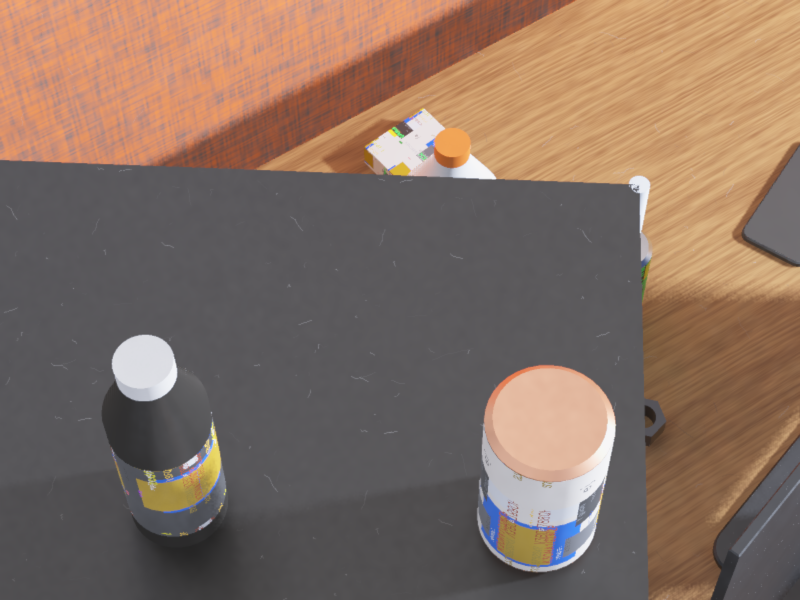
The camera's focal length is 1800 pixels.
Question: I need to know: is the spot at x=780, y=599 nearer the camera than the spot at x=421, y=360 is?
a) Yes b) No
Answer: b

Question: Distance of the can at x=543, y=467 relative to the bottle at x=164, y=445?
a) 19.0 cm b) 37.7 cm
Answer: a

Question: Distance, the spot at x=377, y=334 to the spot at x=421, y=360?
a) 0.7 cm b) 1.9 cm c) 1.2 cm d) 3.2 cm
Answer: d

Question: Range to the spot at x=377, y=334?
a) 13.0 cm b) 107.2 cm c) 26.3 cm d) 53.1 cm
Answer: b

Question: Depth reading at the bottle at x=164, y=445?
a) 90.2 cm b) 184.6 cm
Answer: a

